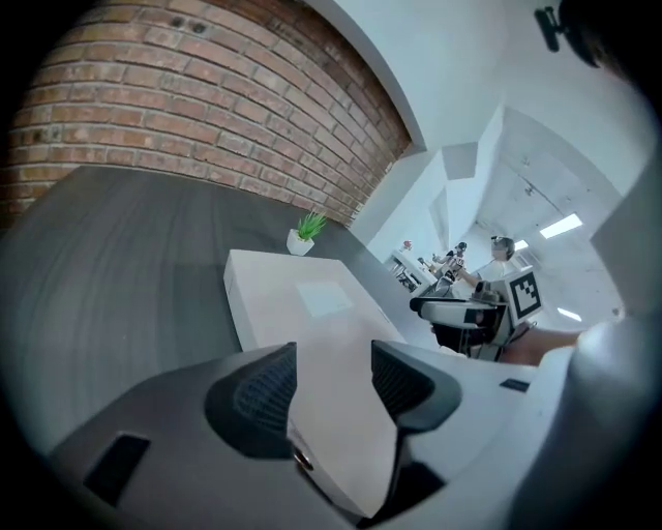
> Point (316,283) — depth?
24 cm
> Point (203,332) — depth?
14 cm
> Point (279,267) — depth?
21 cm
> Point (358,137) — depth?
58 cm
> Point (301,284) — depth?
21 cm
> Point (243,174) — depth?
46 cm
